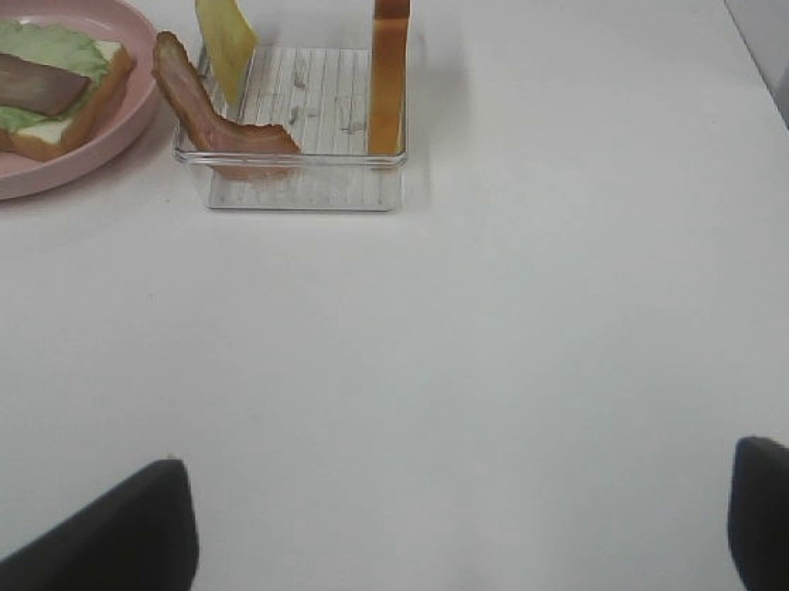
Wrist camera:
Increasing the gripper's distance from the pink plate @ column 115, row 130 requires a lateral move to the right.
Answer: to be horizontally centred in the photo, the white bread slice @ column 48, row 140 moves right.
